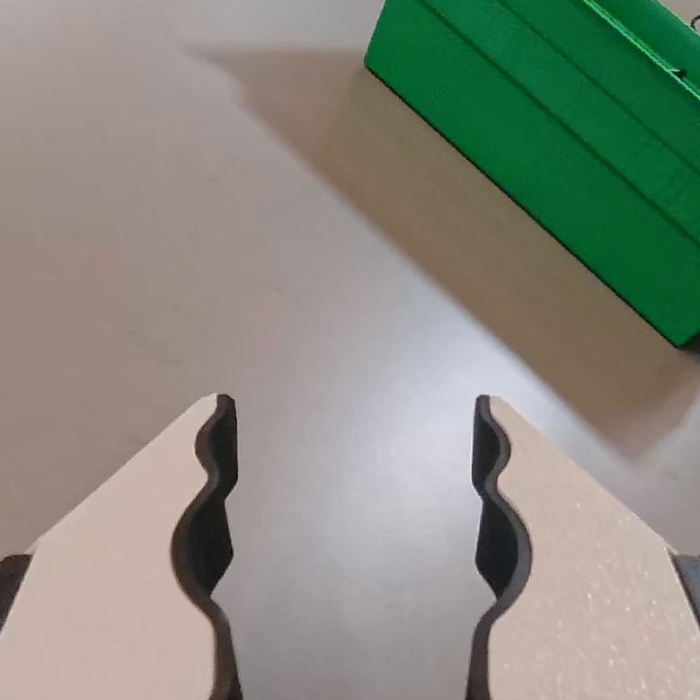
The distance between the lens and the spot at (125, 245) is 25.8 centimeters.
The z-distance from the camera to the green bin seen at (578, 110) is 41.5 centimeters.
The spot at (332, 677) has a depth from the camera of 17.3 centimeters.
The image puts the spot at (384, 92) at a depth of 47.8 centimeters.
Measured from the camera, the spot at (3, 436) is 18.2 centimeters away.
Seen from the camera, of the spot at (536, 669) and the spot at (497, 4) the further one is the spot at (497, 4).
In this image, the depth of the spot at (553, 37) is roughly 41.1 centimeters.
